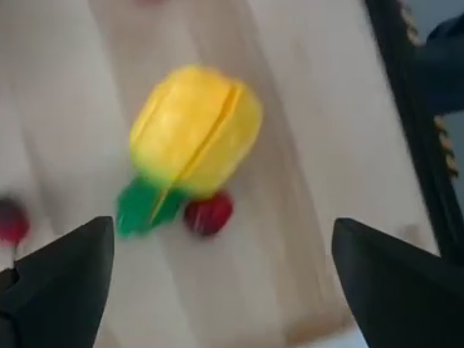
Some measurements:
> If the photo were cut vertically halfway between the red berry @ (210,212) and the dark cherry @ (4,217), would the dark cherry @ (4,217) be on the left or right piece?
Left
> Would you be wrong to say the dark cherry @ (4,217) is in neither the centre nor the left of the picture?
Yes
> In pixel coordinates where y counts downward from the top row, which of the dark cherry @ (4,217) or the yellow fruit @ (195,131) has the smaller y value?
The yellow fruit
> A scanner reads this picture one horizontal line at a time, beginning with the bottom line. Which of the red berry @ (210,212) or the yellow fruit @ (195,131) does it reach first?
The red berry
